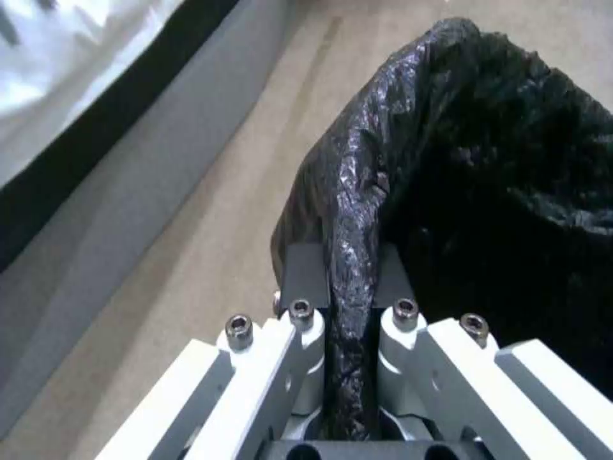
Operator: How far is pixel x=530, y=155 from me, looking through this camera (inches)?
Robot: 6.7
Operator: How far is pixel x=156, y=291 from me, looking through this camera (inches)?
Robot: 22.6
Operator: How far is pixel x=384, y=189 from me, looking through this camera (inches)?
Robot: 4.9
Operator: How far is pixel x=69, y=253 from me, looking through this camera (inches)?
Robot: 19.2
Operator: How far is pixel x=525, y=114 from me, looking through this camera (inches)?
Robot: 6.4
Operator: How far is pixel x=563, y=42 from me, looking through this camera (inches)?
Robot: 32.3
